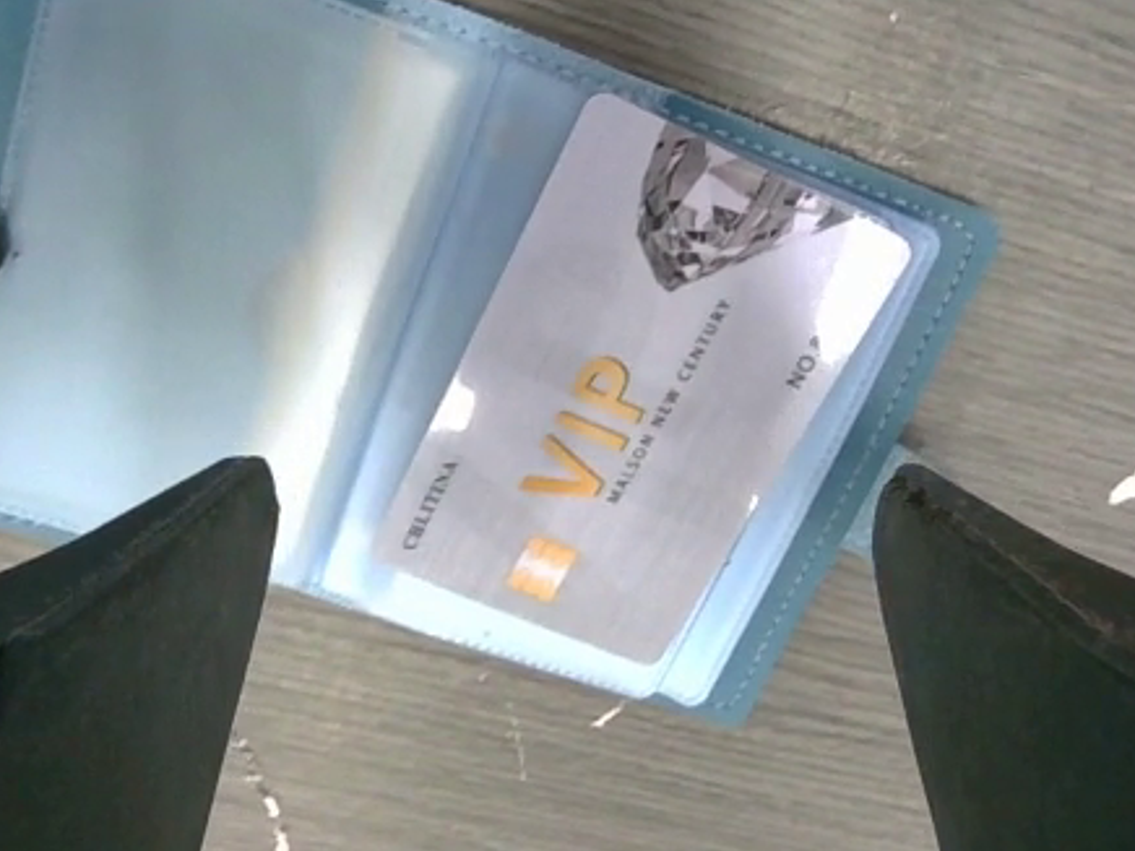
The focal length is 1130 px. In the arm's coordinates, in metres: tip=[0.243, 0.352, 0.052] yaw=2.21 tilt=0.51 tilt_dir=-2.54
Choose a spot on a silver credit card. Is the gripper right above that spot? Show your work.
Silver credit card: at (644, 381)
Where the gripper would land: (563, 398)
Error right in the image: about 0.012 m
Error up in the image: about 0.003 m
Image right, in the arm's axes = (cos(yaw), sin(yaw)) = (cos(2.21), sin(2.21)) = (-0.597, 0.803)
Image up, in the arm's axes = (-sin(yaw), cos(yaw)) = (-0.803, -0.597)
Move = error right * image right + error up * image up = 0.012 * (-0.597, 0.803) + 0.003 * (-0.803, -0.597) = (-0.010, 0.008) m
Goal = tip + move = (0.243, 0.352) + (-0.010, 0.008) = (0.233, 0.360) m
Distance to move = sqrt((-0.010)^2 + 0.008^2) = 0.013 m
Lined up (within 0.02 m)? 0.013 < 0.02, so yes
